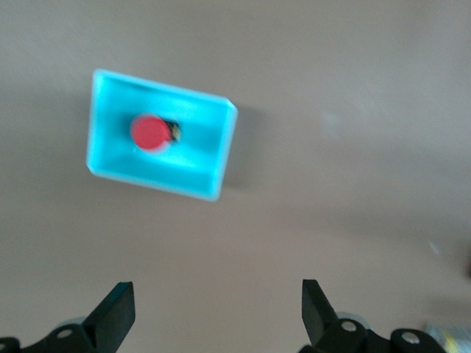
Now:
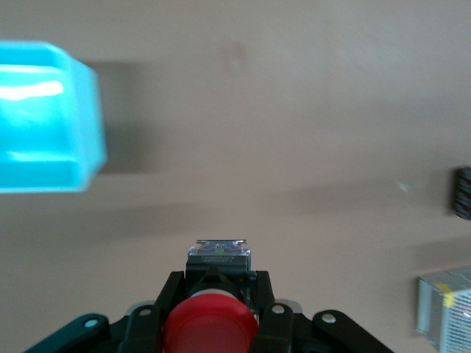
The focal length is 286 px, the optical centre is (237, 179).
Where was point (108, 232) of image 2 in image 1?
[204, 225]
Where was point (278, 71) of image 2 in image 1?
[363, 141]
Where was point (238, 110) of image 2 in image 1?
[326, 162]
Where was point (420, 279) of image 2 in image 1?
[427, 323]
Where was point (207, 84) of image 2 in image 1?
[309, 138]
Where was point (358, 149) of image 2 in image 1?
[406, 210]
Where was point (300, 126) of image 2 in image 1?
[368, 183]
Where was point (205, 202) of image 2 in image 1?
[281, 222]
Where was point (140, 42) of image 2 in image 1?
[272, 99]
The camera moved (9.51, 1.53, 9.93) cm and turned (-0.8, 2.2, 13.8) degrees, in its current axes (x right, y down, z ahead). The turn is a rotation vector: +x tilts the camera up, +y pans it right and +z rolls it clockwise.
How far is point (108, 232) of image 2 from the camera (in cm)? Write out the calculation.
Same point in image 1: (204, 225)
Lens distortion: small
With the camera's turn undone = (204, 225) rotated by (0.8, -2.2, -13.8) degrees = (205, 229)
Disparity in x = 205 − 108 = 97 px
Pixels from centre = 205 − 237 = -32 px
Depth = (focal length × move right − pixels from centre × move ahead) / disparity = (286 × 9.51 − (-32) × 9.93) / 97 = (2719.86 − (-317.76)) / 97 = 3037.62 / 97 = 31.3 cm
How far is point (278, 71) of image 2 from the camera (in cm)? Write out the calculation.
Same point in image 1: (363, 141)
Lens distortion: small
With the camera's turn undone = (363, 141) rotated by (0.8, -2.2, -13.8) degrees = (338, 110)
Disparity in x = 338 − 278 = 60 px
Pixels from centre = 338 − 237 = 101 px
Depth = (focal length × move right − pixels from centre × move ahead) / disparity = (286 × 9.51 − 101 × 9.93) / 60 = (2719.86 − 1002.93) / 60 = 1716.93 / 60 = 28.6 cm
